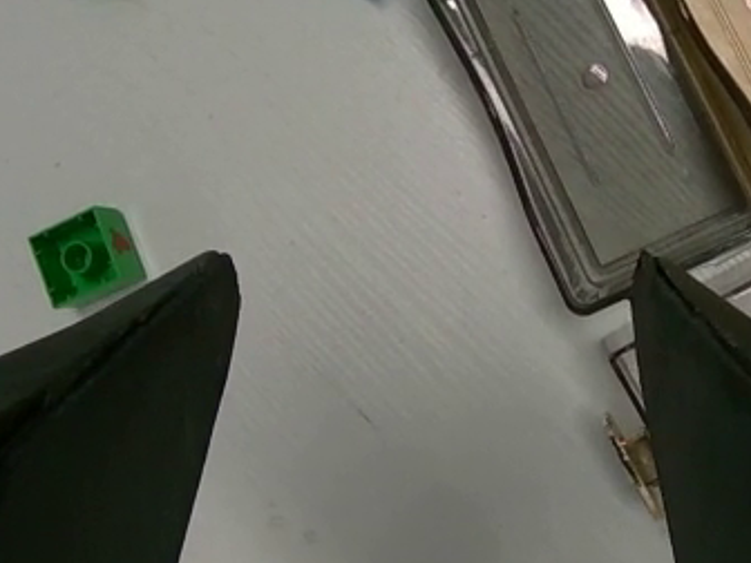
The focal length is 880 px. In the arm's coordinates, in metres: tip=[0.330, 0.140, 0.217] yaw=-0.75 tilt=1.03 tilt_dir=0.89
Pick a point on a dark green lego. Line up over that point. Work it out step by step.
Dark green lego: at (90, 260)
Spot straight below the gripper: (510, 290)
Offset right in the image ≈ -0.167 m
Offset up in the image ≈ 0.010 m
Image right, in the arm's axes = (cos(yaw), sin(yaw)) = (cos(-0.75), sin(-0.75)) = (0.732, -0.682)
Image up, in the arm's axes = (-sin(yaw), cos(yaw)) = (0.682, 0.732)
Move = offset right · image right + offset up · image up = -0.167 · (0.732, -0.682) + 0.010 · (0.682, 0.732) = (-0.115, 0.121) m
Goal = tip + move = (0.330, 0.140) + (-0.115, 0.121) = (0.215, 0.261) m
Distance to move = √((-0.115)² + 0.121²) = 0.167 m
Already lined up (within 0.02 m)? 0.167 ≥ 0.02, so no
